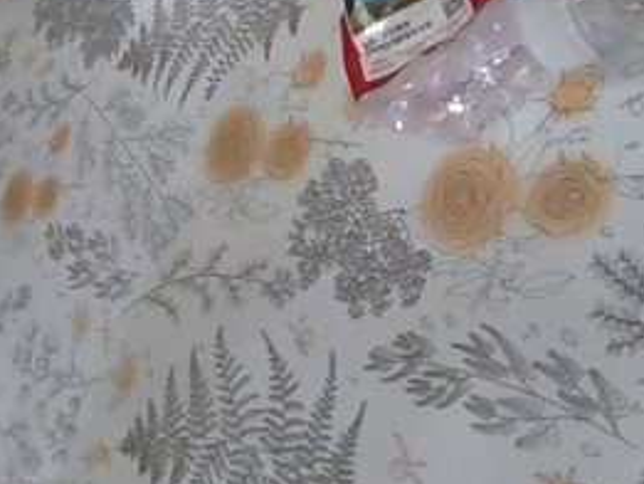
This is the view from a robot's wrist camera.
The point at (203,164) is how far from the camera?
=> Around 49.1 cm
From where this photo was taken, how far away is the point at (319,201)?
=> Around 42.7 cm
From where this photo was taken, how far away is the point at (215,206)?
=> Around 47.6 cm
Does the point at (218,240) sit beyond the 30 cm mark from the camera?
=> Yes
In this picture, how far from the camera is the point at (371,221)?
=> Around 40.3 cm
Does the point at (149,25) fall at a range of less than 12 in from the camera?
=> No
